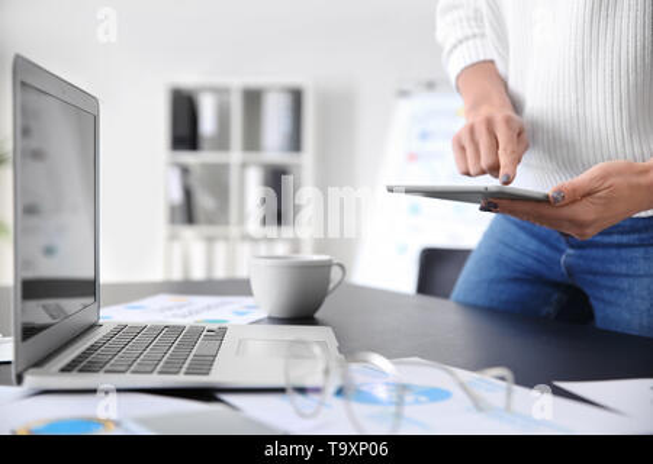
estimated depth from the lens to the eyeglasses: 0.64 m
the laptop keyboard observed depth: 0.70 m
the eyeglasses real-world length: 0.15 m
